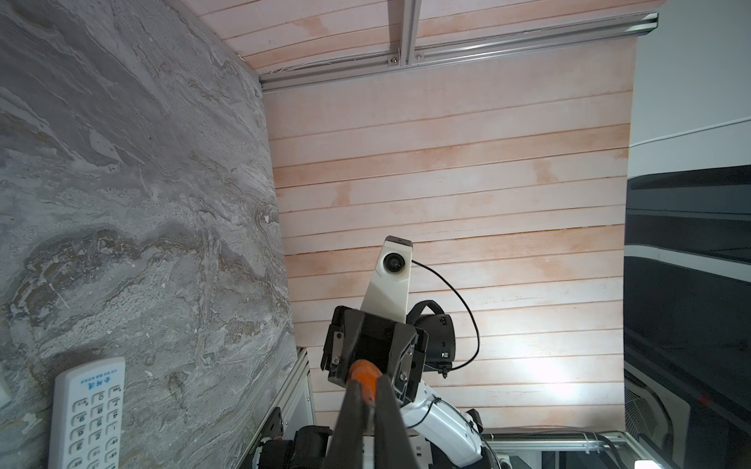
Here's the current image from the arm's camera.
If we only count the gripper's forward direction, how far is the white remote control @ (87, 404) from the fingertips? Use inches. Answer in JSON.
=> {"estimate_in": 3.5}
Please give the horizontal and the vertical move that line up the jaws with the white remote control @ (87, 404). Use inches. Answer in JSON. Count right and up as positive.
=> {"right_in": -9.7, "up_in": -5.4}
